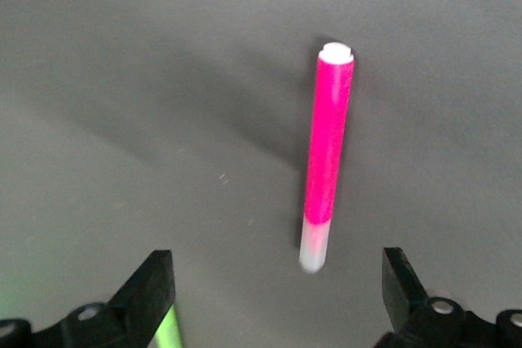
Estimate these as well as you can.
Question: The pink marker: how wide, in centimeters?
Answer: 1.6 cm.

